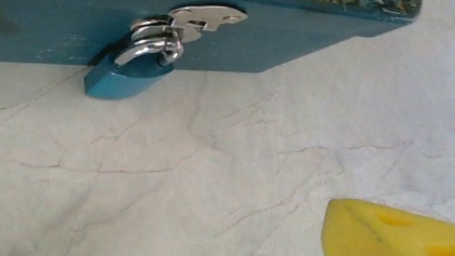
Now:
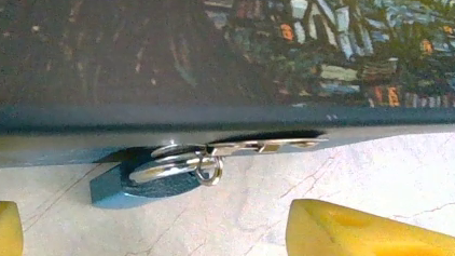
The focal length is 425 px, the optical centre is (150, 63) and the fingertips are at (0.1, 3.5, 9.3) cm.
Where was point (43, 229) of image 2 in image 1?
[38, 107]
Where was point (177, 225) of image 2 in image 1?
[141, 123]
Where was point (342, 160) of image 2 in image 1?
[279, 97]
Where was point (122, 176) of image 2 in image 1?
[109, 63]
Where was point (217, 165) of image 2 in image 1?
[176, 47]
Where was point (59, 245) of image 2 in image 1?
[50, 120]
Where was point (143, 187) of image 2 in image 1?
[124, 67]
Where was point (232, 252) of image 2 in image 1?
[182, 150]
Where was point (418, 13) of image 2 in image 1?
out of view
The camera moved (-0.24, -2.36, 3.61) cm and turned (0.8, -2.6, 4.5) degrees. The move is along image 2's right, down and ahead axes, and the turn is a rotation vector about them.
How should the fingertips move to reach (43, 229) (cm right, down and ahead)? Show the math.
In image 1: (38, 107)
Lens distortion: small
Corrected for the turn = (38, 107) rotated by (-0.8, 2.6, -4.5) degrees = (62, 120)
Disparity in y = 120 − 229 = -109 px
Pixels from centre = 120 − 63 = 57 px
Depth = (focal length × move down − pixels from centre × move ahead) ÷ disparity = (425 × (-2.36) − 57 × 3.61) ÷ (-109) = (-1003 − 205.77) ÷ (-109) = -1208.77 ÷ (-109) = 11.1 cm
Right of the camera = (x − centre x) × depth ÷ focal length = (43 − 150) × 11.1 ÷ 425 = -2.8 cm
Down from the camera = (y − centre y) × depth ÷ focal length = (229 − 63) × 11.1 ÷ 425 = 4.3 cm
From the fingertips = (right, down, depth) − fingertips = (-2.8, 4.3, 11.1) − (0.1, 3.5, 9.3) = (-2.9, 0.8, 1.8) cm
Between the fingers? maybe
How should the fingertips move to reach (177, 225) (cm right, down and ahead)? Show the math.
In image 1: (141, 123)
Lens distortion: small
Corrected for the turn = (141, 123) rotated by (-0.8, 2.6, -4.5) degrees = (165, 129)
Disparity in y = 129 − 225 = -96 px
Pixels from centre = 129 − 63 = 66 px
Depth = (focal length × move down − pixels from centre × move ahead) ÷ disparity = (425 × (-2.36) − 66 × 3.61) ÷ (-96) = (-1003 − 238.26) ÷ (-96) = -1241.26 ÷ (-96) = 12.9 cm
Right of the camera = (x − centre x) × depth ÷ focal length = (177 − 150) × 12.9 ÷ 425 = 0.8 cm
Down from the camera = (y − centre y) × depth ÷ focal length = (225 − 63) × 12.9 ÷ 425 = 4.9 cm
From the fingertips = (right, down, depth) − fingertips = (0.8, 4.9, 12.9) − (0.1, 3.5, 9.3) = (0.7, 1.4, 3.6) cm
Between the fingers? no
